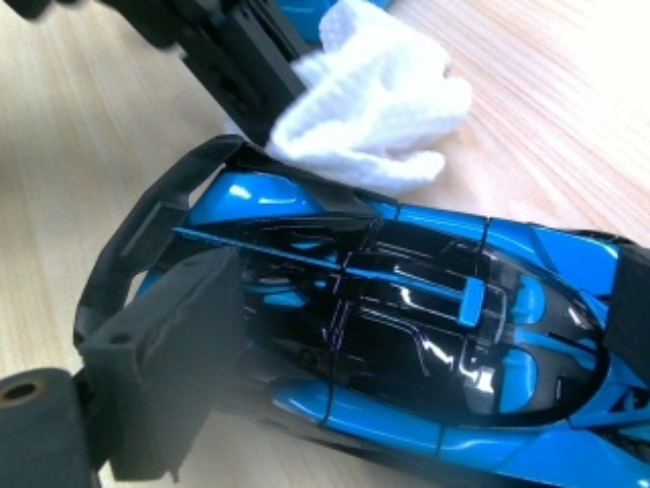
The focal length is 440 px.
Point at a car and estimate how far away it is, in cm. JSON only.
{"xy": [427, 356], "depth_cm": 9.2}
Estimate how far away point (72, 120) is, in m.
0.188
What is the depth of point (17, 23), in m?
0.237
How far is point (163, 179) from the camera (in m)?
0.120
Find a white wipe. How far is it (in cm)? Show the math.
Location: (380, 104)
Opposite edges: (293, 68), (444, 133)
Apparent span = √((444 − 293)² + (133 − 68)²) = 164 px
Real span ≈ 5.0 cm
Depth = focal length × real span / apparent span = 440 × 5.0 / 164 = 13.4 cm
